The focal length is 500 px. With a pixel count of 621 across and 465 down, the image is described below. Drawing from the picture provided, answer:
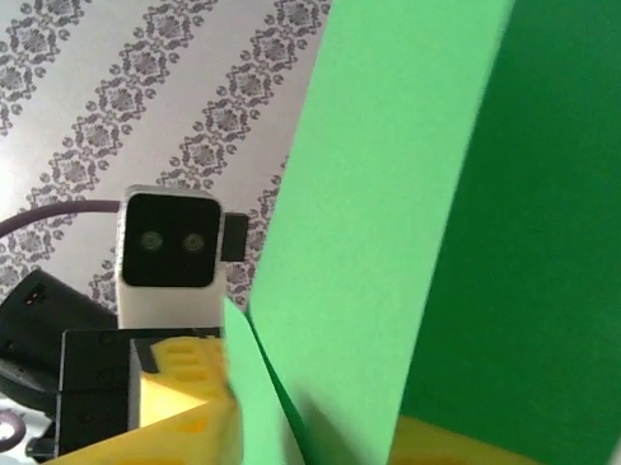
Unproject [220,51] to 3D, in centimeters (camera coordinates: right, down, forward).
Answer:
(-12.6, -25.4, 69.5)

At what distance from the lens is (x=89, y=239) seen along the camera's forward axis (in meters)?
0.697

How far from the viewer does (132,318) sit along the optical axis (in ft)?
0.699

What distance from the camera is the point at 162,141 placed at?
0.699 m

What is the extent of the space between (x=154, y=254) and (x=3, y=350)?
0.113 m

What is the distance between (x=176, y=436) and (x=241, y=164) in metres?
0.661

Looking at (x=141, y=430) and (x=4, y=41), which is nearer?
(x=141, y=430)

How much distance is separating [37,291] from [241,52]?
1.721ft

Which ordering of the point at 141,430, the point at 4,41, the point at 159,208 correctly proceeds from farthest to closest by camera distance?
the point at 4,41
the point at 159,208
the point at 141,430

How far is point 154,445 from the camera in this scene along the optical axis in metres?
0.071

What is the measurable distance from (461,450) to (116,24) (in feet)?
2.420

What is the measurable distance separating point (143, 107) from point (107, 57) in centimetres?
8.2

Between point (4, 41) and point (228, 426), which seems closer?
point (228, 426)

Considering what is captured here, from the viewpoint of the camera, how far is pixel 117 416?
198 mm

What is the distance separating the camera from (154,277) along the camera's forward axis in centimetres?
21.3

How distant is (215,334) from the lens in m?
0.208

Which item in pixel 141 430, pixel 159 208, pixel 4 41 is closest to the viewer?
pixel 141 430

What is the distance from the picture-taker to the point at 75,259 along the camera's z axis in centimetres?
69.7

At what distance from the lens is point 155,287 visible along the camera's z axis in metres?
0.214

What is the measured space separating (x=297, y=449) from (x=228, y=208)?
2.148 ft

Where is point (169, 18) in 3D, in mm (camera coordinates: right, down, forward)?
(-194, -296, 681)

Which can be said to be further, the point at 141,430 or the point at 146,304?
the point at 146,304

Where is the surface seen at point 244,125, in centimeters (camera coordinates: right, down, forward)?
(-9.4, -15.3, 71.2)
